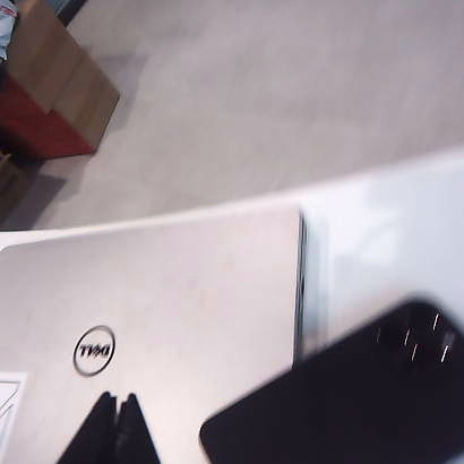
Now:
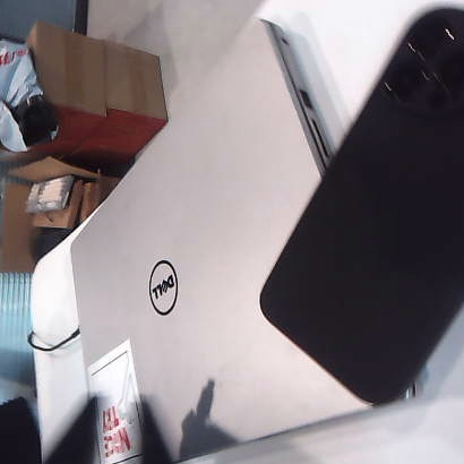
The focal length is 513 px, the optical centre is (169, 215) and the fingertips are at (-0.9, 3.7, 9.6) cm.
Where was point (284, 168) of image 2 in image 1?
[265, 336]
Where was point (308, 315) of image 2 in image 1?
out of view
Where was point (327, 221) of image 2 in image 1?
[286, 403]
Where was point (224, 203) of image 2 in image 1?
[197, 324]
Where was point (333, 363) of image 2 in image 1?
out of view
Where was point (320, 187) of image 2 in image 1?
[292, 374]
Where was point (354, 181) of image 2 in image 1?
[319, 386]
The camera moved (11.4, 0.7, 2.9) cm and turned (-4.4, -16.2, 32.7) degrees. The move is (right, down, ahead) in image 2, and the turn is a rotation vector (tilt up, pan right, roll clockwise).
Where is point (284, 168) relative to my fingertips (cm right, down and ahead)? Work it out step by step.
Same point in image 1: (265, 336)
Lens distortion: small
Without the rotation = (265, 336) rotated by (4.4, 16.2, -32.7) degrees = (465, 187)
Disparity in x = 465 - 284 = 181 px
Pixels from centre = 465 - 169 = 296 px
Depth = (focal length * move right - pixels from centre * move ahead) / disparity = (513 * 11.4 - 296 * 2.9) / 181 = (5848.2 - 858.4) / 181 = 4989.8 / 181 = 27.6 cm
Right of the camera = (x - centre x) * depth / focal length = (284 - 169) * 27.6 / 513 = 6.2 cm
Down from the camera = (y - centre y) * depth / focal length = (168 - 215) * 27.6 / 513 = -2.5 cm
Offset = (right, down, depth) - fingertips = (6.2, -2.5, 27.6) - (-0.9, 3.7, 9.6) = (7.1, -6.2, 18.0) cm
Would the fingertips close on that exact spot? no
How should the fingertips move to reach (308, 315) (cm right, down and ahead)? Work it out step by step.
Same point in image 1: out of view, so can't triangulate
Depth ≈ 24.2 cm
Right of the camera = (x - centre x) * depth / focal length = (308 - 169) * 24.2 / 513 = 6.6 cm
Down from the camera = (y - centre y) * depth / focal length = (315 - 215) * 24.2 / 513 = 4.7 cm
Offset = (right, down, depth) - fingertips = (6.6, 4.7, 24.2) - (-0.9, 3.7, 9.6) = (7.5, 1.0, 14.6) cm
Would the fingertips close on that exact spot? no
